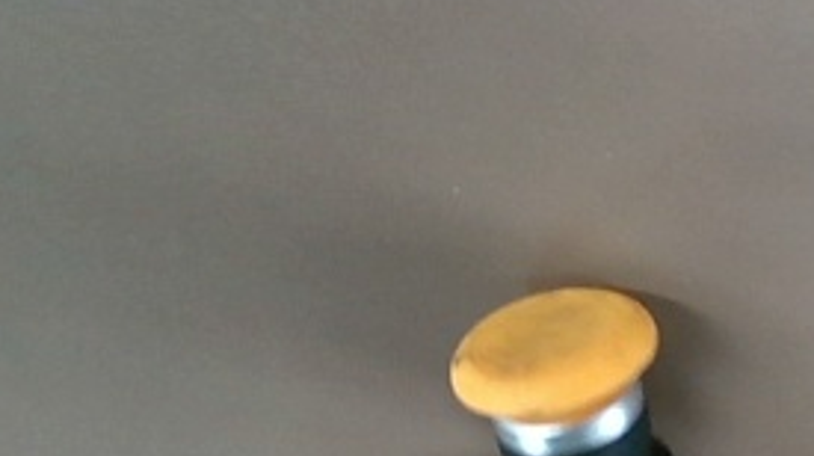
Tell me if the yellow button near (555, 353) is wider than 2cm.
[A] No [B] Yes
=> B
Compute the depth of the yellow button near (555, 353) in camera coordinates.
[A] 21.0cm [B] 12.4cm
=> A
